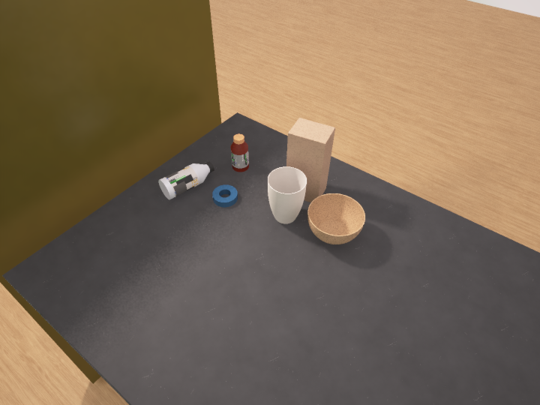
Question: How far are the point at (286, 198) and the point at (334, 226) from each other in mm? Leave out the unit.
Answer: 169

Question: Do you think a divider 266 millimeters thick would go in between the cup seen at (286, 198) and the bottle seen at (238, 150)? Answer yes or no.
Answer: no

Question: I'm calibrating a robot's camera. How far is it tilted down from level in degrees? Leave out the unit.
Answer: 47

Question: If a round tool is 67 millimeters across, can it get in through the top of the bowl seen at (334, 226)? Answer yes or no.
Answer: yes

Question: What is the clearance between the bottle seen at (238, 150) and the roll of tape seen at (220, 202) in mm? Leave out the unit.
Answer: 78

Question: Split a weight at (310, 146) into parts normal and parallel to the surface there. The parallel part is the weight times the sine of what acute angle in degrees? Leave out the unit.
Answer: 90

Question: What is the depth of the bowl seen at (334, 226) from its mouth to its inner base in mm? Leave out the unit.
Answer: 68

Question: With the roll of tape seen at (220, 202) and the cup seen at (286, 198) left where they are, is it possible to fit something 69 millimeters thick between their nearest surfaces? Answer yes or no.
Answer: yes

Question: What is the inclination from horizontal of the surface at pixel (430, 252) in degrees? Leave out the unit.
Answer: 0

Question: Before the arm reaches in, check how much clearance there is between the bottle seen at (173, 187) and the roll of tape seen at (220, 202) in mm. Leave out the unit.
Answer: 45

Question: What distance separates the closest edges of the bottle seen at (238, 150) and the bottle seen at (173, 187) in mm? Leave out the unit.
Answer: 60

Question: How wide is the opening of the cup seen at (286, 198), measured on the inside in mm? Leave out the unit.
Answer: 93

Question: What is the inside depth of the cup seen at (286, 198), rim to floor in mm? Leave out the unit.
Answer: 128

